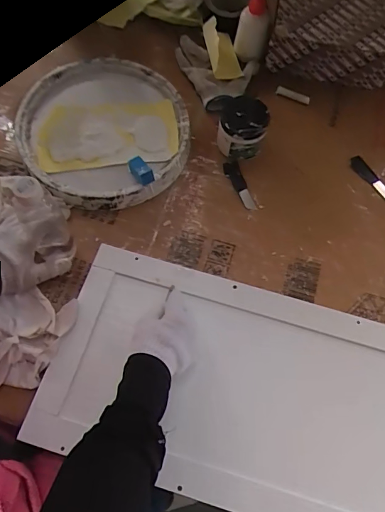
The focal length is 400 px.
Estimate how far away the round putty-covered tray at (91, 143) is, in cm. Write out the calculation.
Opposite edges: (15, 133), (190, 133)
Physical size across the line of sight ≈ 32.7 cm
Apparent size = 190 − 15 = 175 px
Depth = focal length × physical size / apparent size = 400 × 32.7 / 175 = 74.7 cm
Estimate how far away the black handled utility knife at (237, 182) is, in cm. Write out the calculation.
Opposite edges: (228, 160), (248, 210)
Physical size across the line of sight ≈ 9.4 cm
Apparent size = √((248 − 228)² + (210 − 160)²) = 54 px
Depth = focal length × physical size / apparent size = 400 × 9.4 / 54 = 69.6 cm
